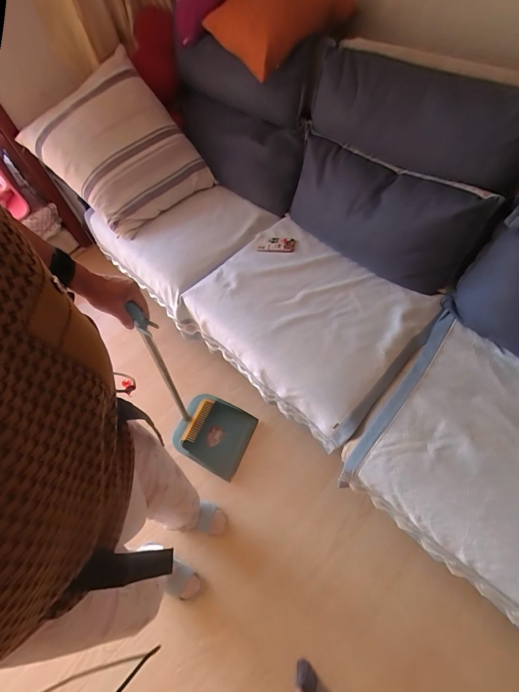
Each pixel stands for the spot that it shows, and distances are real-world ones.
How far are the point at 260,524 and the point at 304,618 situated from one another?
29.2 cm

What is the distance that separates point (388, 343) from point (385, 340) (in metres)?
0.01

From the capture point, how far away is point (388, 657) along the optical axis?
0.94 meters

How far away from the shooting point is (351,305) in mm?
1102

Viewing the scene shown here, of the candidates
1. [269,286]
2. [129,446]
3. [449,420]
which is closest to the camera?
[129,446]

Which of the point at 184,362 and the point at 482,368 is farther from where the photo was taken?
the point at 184,362

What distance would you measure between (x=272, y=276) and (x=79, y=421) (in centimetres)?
100.5

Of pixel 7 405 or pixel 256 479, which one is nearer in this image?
pixel 7 405

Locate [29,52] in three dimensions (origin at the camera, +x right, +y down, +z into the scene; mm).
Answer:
(-947, -1208, 1348)

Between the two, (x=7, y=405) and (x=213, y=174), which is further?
(x=213, y=174)

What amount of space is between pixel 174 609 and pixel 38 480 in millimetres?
1121

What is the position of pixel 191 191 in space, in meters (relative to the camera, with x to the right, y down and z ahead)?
(-0.304, -0.689, 1.455)

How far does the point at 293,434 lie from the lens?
4.360ft

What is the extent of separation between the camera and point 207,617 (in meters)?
1.03

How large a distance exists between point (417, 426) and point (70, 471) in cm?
89.7

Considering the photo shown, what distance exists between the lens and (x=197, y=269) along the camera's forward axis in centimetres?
136.9

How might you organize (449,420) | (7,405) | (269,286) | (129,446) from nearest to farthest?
(7,405) → (129,446) → (449,420) → (269,286)

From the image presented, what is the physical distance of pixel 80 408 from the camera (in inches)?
9.56

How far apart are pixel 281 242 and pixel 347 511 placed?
1023 mm

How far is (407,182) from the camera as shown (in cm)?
99.1

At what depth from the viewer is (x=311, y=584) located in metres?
1.06

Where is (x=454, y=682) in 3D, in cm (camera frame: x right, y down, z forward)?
(52.6, 90.8, 88.2)

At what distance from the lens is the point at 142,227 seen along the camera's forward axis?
137.9 cm
